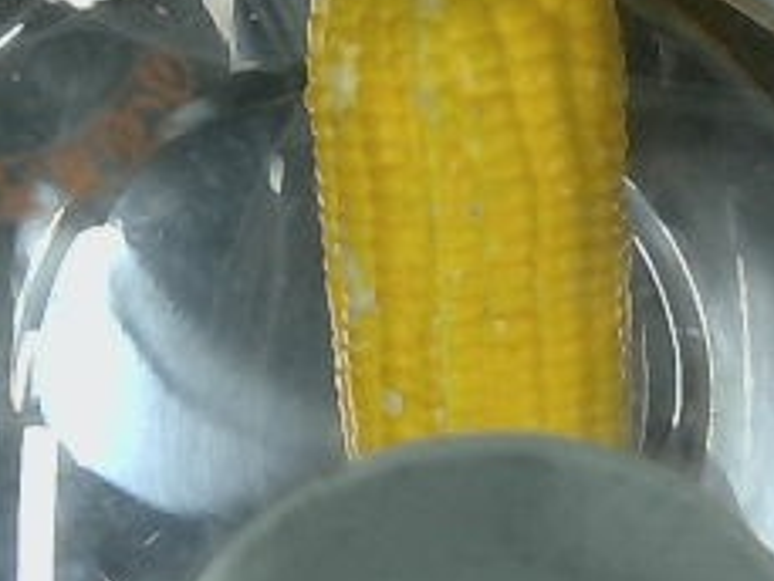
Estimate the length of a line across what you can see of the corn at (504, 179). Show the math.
Physical size ≈ 4.7 cm
Opposite edges: (321, 183), (621, 177)
Size in pixels = √((621 − 321)² + (183 − 177)²) = 300 px
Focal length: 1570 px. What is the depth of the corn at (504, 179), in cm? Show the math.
Distance from the camera = focal length × physical size ÷ size in pixels = 1570 × 4.7 ÷ 300 = 24.6 cm
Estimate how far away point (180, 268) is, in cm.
27.9
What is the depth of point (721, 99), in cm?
27.7
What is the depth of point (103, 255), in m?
0.276
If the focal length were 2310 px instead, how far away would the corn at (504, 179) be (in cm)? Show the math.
Distance from the camera = focal length × physical size ÷ size in pixels = 2310 × 4.7 ÷ 300 = 36.2 cm
